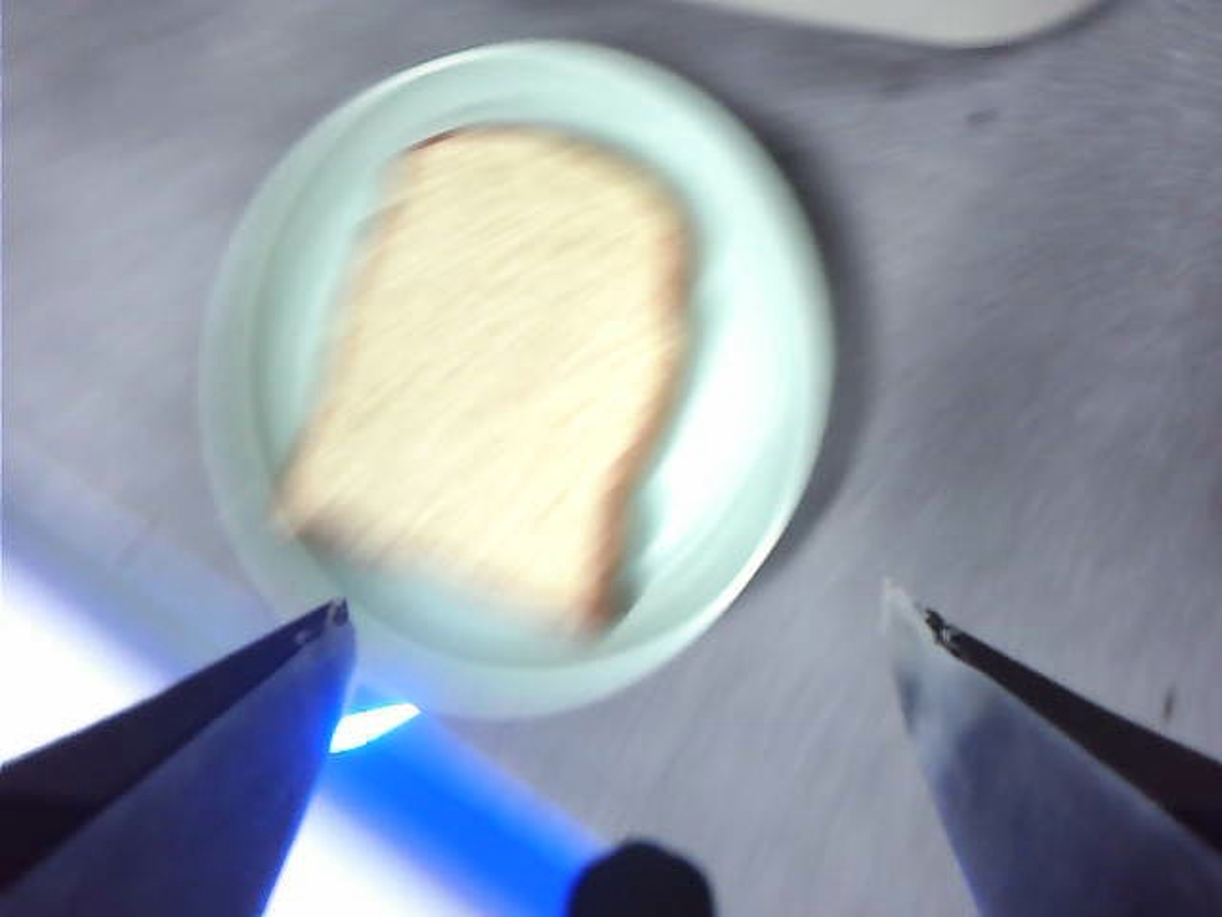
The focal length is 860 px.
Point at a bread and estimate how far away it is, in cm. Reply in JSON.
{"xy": [478, 444], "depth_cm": 26.8}
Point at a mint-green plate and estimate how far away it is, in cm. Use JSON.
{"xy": [718, 491], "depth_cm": 26.0}
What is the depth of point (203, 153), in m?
0.329
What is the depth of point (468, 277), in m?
0.270
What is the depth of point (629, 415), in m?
0.252
